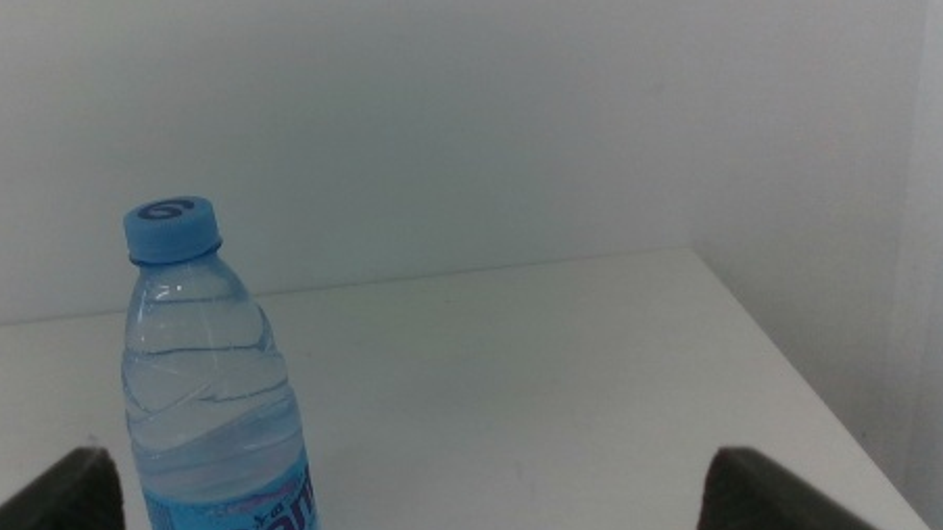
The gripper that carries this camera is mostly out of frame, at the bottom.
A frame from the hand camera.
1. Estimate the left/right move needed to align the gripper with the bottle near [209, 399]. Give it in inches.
2.4in left
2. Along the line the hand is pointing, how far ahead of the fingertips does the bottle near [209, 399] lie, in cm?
~20.4cm
